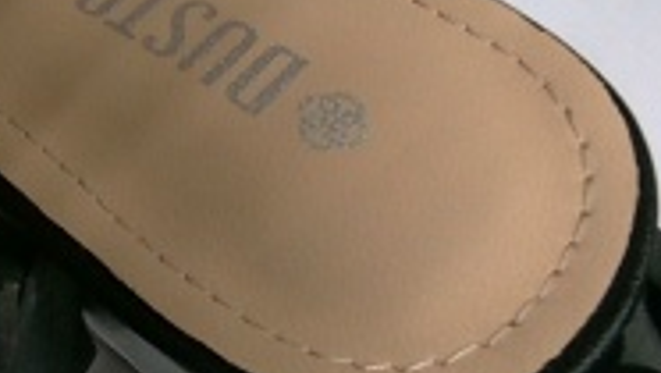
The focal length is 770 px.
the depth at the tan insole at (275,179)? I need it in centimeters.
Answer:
Estimated at 7.9 cm.
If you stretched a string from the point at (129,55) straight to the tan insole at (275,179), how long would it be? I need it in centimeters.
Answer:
roughly 2.5 cm
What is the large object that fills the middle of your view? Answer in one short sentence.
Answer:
It is the insole of a shoe.
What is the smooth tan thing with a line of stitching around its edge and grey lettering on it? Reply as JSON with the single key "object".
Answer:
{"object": "shoe insole"}
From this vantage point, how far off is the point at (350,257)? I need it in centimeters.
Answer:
I'd estimate 7.5 cm.
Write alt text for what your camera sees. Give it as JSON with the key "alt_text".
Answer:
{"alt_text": "Close-up of a dark-edged shoe with a stitched tan insole printed with upside-down grey lettering and a round emblem."}
